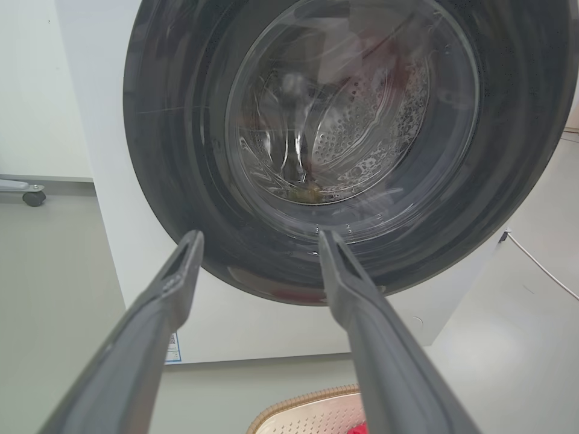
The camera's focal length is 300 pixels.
Of the surface at 484,390 and the surface at 310,326, which is a longer way from the camera?
The surface at 484,390.
Is the surface at 550,226 at less than 0.6 m from the camera? Answer yes or no.
No.
Along the viewing direction, how far away is the surface at 198,369?
0.574 m.
Depth to the surface at 513,327, please.
0.894 m.
